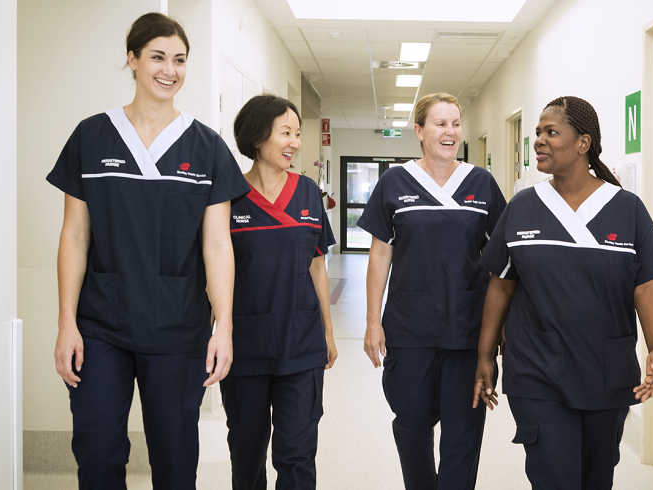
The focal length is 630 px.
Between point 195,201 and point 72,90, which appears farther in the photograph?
point 72,90

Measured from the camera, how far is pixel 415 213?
2084 millimetres

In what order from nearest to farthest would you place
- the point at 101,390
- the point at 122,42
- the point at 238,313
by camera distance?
the point at 101,390 → the point at 238,313 → the point at 122,42

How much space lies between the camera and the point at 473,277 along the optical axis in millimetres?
2052

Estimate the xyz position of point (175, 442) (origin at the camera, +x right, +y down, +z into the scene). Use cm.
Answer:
(-38, 50, 160)

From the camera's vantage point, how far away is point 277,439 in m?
1.90

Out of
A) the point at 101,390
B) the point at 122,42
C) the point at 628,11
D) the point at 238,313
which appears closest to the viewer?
the point at 101,390

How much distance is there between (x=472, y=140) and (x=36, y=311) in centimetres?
892

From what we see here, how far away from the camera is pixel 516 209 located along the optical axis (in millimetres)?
1756

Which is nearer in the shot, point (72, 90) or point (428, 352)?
point (428, 352)

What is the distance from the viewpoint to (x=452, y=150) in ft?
6.98

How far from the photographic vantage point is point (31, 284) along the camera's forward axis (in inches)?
108

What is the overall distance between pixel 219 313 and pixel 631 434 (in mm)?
2574

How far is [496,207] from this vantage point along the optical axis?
83.3 inches

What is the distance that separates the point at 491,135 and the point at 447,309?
280 inches

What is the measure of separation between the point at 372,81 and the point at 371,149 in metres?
6.22

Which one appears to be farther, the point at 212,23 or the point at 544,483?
the point at 212,23

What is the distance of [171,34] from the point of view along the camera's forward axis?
63.6 inches

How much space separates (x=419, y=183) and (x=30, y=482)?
2078 millimetres

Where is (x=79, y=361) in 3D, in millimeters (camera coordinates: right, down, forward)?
(-600, 283, 1525)

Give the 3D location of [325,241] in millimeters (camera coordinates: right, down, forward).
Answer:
(-3, -12, 2125)

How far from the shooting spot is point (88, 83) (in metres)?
2.75

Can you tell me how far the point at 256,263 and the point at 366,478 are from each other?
1.35 meters
